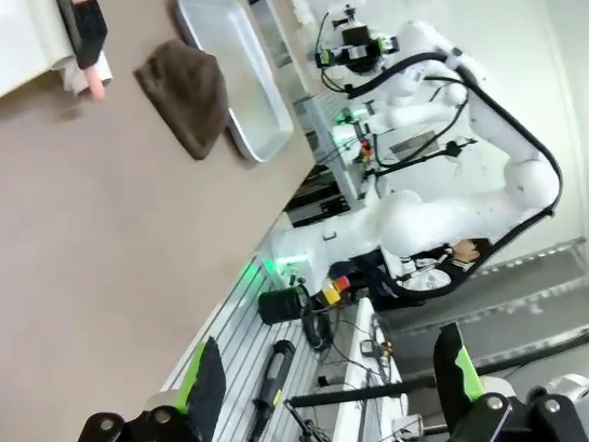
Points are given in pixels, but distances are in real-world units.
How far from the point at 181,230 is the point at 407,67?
57.2 cm

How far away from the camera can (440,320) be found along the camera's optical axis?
3647 mm

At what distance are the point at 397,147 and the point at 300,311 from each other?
1992 millimetres

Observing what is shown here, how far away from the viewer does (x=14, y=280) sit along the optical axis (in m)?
0.27

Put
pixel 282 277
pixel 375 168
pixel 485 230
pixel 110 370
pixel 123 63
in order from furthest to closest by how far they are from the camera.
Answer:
1. pixel 375 168
2. pixel 282 277
3. pixel 485 230
4. pixel 123 63
5. pixel 110 370

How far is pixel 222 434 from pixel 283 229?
568 mm

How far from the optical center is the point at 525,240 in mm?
3627

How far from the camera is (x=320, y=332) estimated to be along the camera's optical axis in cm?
111.8

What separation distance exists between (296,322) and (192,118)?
65.3 centimetres

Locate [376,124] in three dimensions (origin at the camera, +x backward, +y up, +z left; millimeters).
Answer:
(-2070, 524, -448)

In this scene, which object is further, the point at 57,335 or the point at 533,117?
the point at 533,117

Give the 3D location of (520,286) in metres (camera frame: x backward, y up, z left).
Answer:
(-3.453, -0.664, -2.259)

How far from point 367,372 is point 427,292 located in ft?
5.46

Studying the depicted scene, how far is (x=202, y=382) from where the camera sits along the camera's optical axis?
0.11 meters

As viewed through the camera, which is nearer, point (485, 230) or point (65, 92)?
point (65, 92)

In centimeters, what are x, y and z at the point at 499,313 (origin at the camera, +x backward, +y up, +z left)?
(-331.7, -88.6, -194.9)

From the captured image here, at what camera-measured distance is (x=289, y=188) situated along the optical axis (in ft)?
2.82

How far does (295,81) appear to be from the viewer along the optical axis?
1873 millimetres

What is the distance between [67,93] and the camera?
367 millimetres

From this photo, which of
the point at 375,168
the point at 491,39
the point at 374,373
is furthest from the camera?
the point at 491,39

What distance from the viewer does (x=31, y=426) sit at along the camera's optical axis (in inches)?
9.30

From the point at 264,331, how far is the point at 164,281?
47.8cm

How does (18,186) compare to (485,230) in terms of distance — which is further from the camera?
(485,230)
